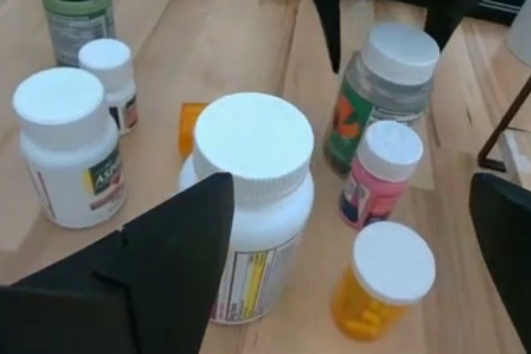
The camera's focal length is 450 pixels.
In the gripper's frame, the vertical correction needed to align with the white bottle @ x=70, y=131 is 3.5 centimeters down.
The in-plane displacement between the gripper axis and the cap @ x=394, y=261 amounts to 3.0 centimeters right and 10.1 centimeters down.
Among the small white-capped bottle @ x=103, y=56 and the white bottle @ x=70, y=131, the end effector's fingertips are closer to the white bottle.
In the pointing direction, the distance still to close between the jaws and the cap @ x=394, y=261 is 9.7 centimeters.
